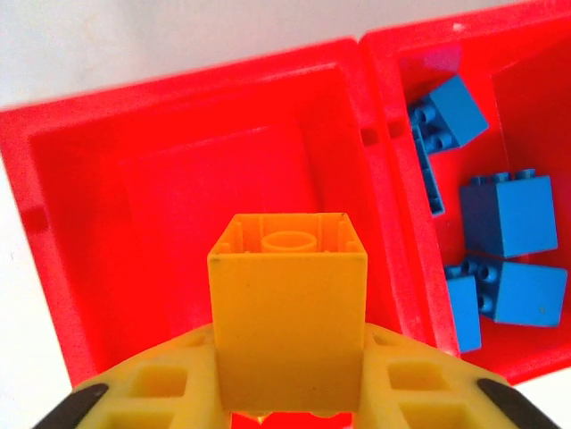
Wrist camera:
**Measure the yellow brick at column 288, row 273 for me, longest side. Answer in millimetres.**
50 mm

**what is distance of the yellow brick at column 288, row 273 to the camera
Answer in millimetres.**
73 mm

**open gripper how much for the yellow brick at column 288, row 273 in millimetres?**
32 mm

